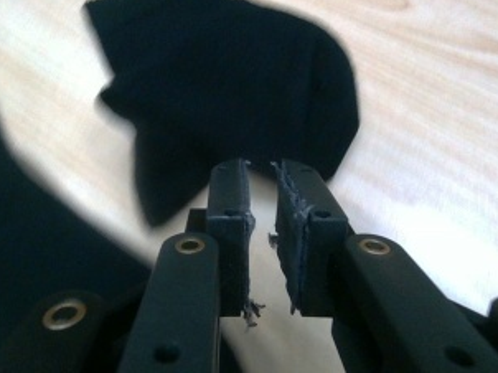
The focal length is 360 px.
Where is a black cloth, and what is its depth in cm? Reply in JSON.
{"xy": [231, 88], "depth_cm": 16.9}
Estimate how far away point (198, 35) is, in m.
0.18
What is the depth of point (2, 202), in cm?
15.2
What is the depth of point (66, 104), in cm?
16.9
